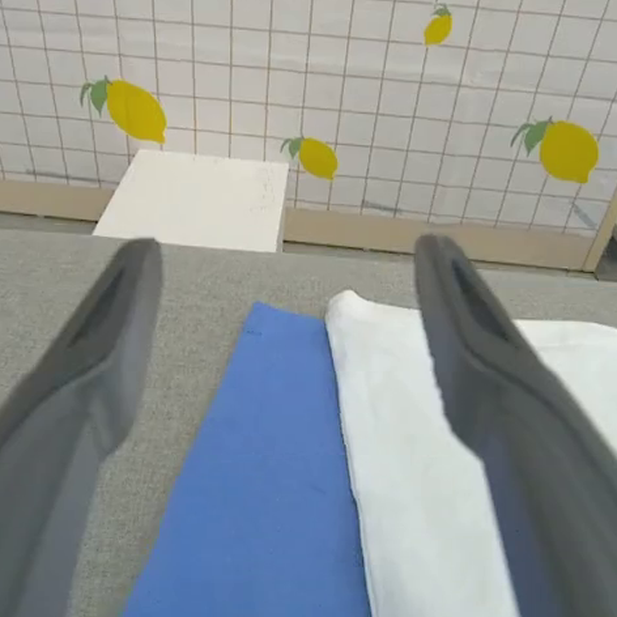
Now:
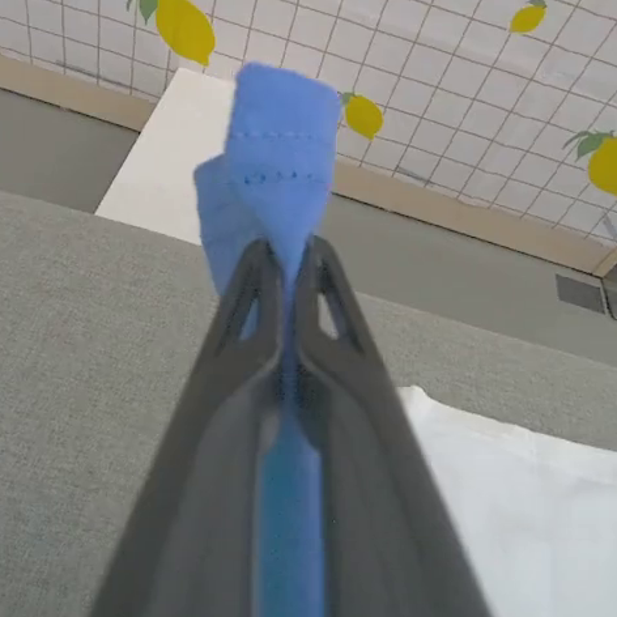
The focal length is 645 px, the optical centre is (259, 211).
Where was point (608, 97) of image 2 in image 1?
[536, 85]
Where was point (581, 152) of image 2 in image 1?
[528, 145]
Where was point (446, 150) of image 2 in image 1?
[404, 173]
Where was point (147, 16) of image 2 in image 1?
[99, 107]
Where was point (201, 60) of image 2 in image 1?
[157, 138]
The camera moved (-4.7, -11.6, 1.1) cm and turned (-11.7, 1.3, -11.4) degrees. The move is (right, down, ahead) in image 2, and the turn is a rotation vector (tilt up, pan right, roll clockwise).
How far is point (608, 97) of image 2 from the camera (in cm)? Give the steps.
Match in image 1: (536, 85)
Lens distortion: small
With the camera's turn undone = (536, 85) rotated by (11.7, -1.3, 11.4) degrees = (567, 4)
Shift in y = 4 - 97 = -93 px
Pixels from centre = 4 - 211 = -207 px
Depth = (focal length * move down - pixels from centre * move ahead) / shift = (645 * (-11.6) - (-207) * 1.1) / (-93) = (-7482 - (-227.7)) / (-93) = -7254.3 / (-93) = 78.0 cm
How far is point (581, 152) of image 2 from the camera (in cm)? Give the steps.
Match in image 1: (528, 145)
Lens distortion: small
With the camera's turn undone = (528, 145) rotated by (11.7, -1.3, 11.4) degrees = (541, 65)
Shift in y = 65 - 152 = -87 px
Pixels from centre = 65 - 211 = -146 px
Depth = (focal length * move down - pixels from centre * move ahead) / shift = (645 * (-11.6) - (-146) * 1.1) / (-87) = (-7482 - (-160.6)) / (-87) = -7321.4 / (-87) = 84.2 cm
